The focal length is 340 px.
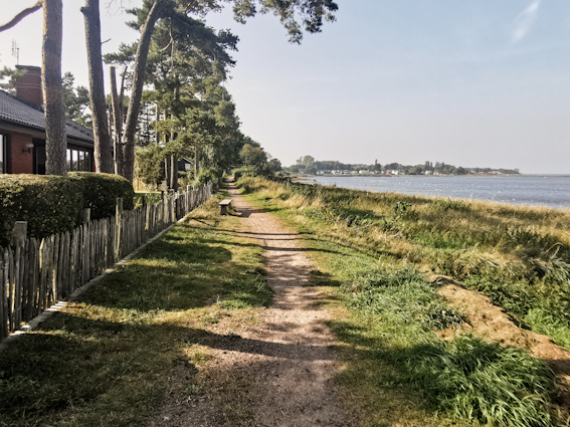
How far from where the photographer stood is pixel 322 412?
3566 mm

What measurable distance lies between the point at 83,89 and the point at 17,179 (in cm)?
5531

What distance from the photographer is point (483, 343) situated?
4382 millimetres

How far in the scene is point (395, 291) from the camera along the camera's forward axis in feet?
21.9

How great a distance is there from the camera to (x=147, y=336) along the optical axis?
15.4ft

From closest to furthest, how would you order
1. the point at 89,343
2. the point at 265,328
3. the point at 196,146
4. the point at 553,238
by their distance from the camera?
the point at 89,343 → the point at 265,328 → the point at 553,238 → the point at 196,146

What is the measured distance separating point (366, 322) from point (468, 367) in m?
1.74

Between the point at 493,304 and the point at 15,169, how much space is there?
18929 millimetres

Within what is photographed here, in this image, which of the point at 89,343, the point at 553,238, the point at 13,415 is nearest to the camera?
the point at 13,415

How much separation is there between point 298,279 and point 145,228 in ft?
15.3

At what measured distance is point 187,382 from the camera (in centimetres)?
384

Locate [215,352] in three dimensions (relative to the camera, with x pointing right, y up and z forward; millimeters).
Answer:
(-923, -1774, 4534)

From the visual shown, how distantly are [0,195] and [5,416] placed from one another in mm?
3971

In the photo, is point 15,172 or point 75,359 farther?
point 15,172

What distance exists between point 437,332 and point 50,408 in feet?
15.5

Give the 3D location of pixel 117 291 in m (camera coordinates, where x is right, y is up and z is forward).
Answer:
(-3.03, -1.38, 6.02)

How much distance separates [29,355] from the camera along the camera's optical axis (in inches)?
150

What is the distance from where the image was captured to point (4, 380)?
3.33m

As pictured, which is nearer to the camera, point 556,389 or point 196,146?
point 556,389

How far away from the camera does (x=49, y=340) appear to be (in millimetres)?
4216

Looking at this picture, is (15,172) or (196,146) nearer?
(15,172)

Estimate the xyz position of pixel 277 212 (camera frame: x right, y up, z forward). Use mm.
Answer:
(-490, 133, 19310)

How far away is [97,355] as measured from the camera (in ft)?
13.3
